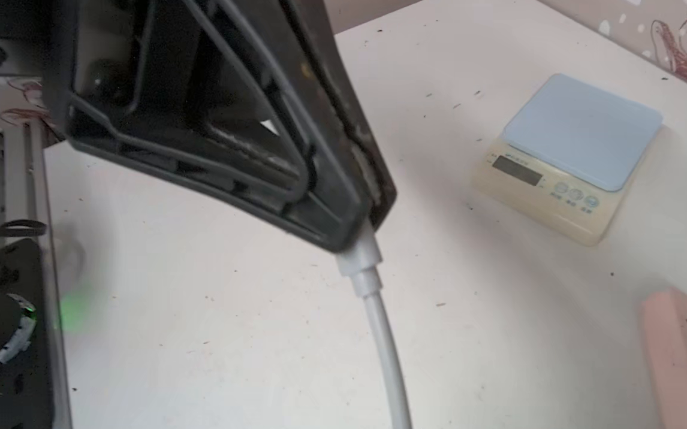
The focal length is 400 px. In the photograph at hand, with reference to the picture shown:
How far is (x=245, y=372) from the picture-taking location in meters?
0.332

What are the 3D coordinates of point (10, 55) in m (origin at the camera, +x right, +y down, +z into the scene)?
(-0.075, -0.034, 0.106)

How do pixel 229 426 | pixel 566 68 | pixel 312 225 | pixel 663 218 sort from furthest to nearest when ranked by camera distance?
pixel 566 68 → pixel 663 218 → pixel 229 426 → pixel 312 225

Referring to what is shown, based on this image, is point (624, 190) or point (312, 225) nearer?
point (312, 225)

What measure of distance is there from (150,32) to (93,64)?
1.5 cm

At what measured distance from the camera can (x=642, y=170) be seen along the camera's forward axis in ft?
1.251

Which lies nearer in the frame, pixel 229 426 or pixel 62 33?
pixel 62 33

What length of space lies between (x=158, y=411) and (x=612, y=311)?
1.204ft

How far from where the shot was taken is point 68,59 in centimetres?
9.8

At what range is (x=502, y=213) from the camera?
0.380 m

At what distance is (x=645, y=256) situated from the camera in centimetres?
32.6

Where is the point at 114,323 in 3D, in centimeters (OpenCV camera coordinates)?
(-19.6, 9.0, 38.2)

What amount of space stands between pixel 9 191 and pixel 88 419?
0.301 metres

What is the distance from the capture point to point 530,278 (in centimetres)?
33.3

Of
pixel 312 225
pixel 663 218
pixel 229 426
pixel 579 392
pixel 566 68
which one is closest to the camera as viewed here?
pixel 312 225

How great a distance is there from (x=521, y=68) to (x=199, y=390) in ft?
1.644

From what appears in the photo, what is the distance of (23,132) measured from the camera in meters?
0.578

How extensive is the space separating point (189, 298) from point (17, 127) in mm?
386

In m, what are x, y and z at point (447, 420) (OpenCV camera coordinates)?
(0.077, 0.139, 0.281)

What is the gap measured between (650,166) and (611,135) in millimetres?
60

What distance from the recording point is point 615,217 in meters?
0.354

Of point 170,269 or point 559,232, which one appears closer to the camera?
point 559,232

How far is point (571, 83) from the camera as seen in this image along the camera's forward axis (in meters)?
0.426
